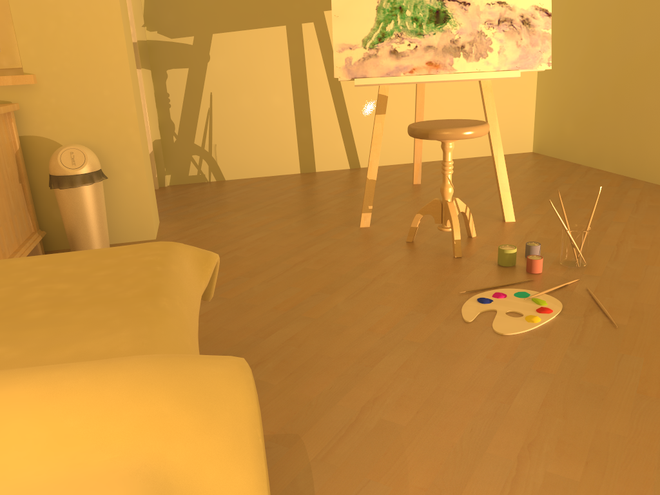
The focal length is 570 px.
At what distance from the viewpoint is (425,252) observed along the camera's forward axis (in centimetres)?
255

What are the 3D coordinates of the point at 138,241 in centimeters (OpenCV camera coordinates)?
(-98, -3, 293)

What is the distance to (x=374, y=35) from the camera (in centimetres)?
278

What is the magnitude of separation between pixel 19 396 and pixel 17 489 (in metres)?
0.11

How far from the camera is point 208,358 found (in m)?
0.79

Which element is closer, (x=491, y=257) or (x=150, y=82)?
(x=491, y=257)

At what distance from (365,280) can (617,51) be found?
2.67 meters

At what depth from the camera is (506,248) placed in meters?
2.34

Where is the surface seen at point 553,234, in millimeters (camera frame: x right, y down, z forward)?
(1056, -59, 2695)

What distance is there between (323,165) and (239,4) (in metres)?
1.29

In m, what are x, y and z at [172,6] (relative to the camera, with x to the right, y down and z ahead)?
(-1.08, -1.65, 3.90)

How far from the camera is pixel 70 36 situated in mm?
2591

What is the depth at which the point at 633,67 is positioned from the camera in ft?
11.9

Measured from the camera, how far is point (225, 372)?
769 mm

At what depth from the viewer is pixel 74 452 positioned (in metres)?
0.65

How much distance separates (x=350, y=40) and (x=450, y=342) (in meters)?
1.69

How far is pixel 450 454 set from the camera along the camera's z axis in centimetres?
127

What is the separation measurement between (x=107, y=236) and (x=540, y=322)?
1948mm

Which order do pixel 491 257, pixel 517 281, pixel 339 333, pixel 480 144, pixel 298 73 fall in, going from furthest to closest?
pixel 480 144, pixel 298 73, pixel 491 257, pixel 517 281, pixel 339 333

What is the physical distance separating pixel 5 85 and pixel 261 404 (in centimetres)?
201

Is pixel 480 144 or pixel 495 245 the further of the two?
pixel 480 144

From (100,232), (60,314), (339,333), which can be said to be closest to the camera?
(60,314)

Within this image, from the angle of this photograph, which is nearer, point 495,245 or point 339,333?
point 339,333
